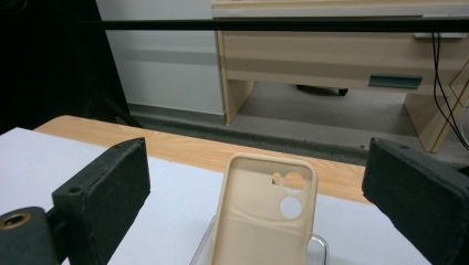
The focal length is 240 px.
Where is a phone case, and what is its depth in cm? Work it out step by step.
Position in the image: (266, 220)
Endpoints: (218, 208), (313, 219)
Size in the image = √((313 − 218)² + (219 − 208)²) = 96 px
Actual size ≈ 8.1 cm
Distance = focal length × actual size / size in the image = 240 × 8.1 / 96 = 20.2 cm
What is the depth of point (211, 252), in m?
0.199
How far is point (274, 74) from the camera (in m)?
1.347
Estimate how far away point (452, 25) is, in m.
0.711
